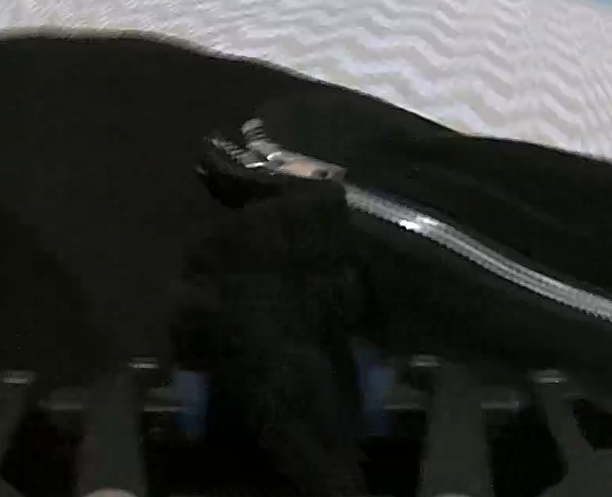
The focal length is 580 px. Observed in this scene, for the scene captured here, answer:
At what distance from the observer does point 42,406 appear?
7.9 cm

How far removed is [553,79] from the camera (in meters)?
0.342

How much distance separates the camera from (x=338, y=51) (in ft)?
1.208

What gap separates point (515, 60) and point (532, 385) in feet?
1.062

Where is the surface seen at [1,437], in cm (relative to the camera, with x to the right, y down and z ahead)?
(-4.0, 2.6, 6.6)

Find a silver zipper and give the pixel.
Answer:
[528, 277]

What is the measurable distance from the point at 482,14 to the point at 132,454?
432 millimetres

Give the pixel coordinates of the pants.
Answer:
(21,167)

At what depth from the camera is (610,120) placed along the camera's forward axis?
0.997ft

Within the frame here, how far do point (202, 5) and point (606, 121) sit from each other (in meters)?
0.317

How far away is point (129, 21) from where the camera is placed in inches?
16.18

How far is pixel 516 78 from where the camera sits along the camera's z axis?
339mm

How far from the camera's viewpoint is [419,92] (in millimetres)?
324

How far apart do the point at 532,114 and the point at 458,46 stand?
9.1 cm

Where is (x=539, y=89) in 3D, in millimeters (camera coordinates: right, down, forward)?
(145, -96, 329)

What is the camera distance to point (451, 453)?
6.9 cm
